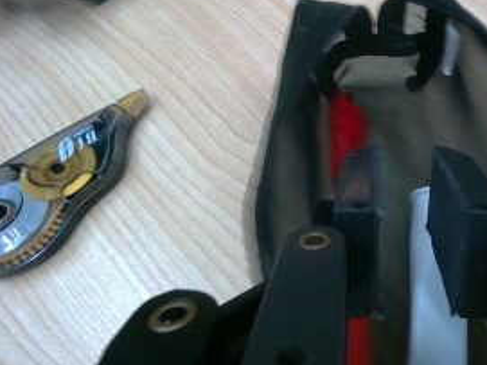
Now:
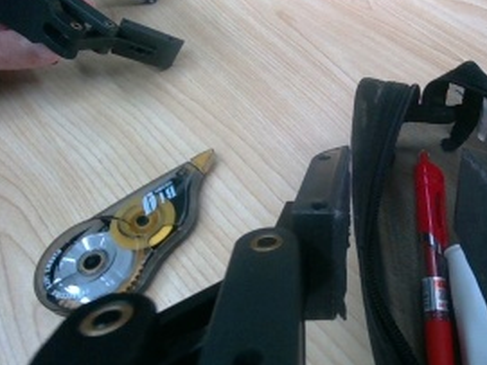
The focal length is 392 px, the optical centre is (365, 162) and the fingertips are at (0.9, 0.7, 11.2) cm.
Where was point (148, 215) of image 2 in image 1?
[64, 162]
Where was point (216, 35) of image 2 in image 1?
out of view
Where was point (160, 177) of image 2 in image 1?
[80, 120]
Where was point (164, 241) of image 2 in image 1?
[81, 191]
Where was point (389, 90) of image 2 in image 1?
[326, 11]
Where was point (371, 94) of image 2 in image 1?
[307, 17]
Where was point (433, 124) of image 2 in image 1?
[394, 59]
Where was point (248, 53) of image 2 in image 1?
out of view
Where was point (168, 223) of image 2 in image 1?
[86, 171]
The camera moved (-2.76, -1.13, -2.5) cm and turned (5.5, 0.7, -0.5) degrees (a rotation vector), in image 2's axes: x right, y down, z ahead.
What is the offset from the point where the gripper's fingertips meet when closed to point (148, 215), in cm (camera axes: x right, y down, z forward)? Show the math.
In image 1: (64, 162)
Lens distortion: small
Without the rotation = (64, 162) rotated by (-5.5, -0.7, 0.5) degrees = (55, 197)
Shift in x = 55 − 148 = -93 px
Pixels from centre = 55 − 365 = -310 px
Depth = (focal length × move right − pixels from centre × move ahead) ÷ shift = (392 × (-2.76) − (-310) × (-2.5)) ÷ (-93) = (-1081.92 − 775) ÷ (-93) = -1856.92 ÷ (-93) = 20.0 cm
Right of the camera = (x − centre x) × depth ÷ focal length = (148 − 365) × 20.0 ÷ 392 = -11.1 cm
Down from the camera = (y − centre y) × depth ÷ focal length = (215 − 162) × 20.0 ÷ 392 = 2.7 cm
Offset = (right, down, depth) − fingertips = (-11.1, 2.7, 20.0) − (0.9, 0.7, 11.2) = (-12.0, 2.0, 8.8) cm
If I closed now, would that point be between the fingertips? no
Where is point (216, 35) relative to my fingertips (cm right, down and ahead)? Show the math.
In image 1: out of view, so can't triangulate
Estimated depth ≈ 29.9 cm
Right of the camera ≈ -11.5 cm
Down from the camera ≈ -9.8 cm
Offset = (right, down, depth) − fingertips = (-11.5, -9.8, 29.9) − (0.9, 0.7, 11.2) = (-12.4, -10.5, 18.7) cm
If I closed now, would that point be between the fingertips? no
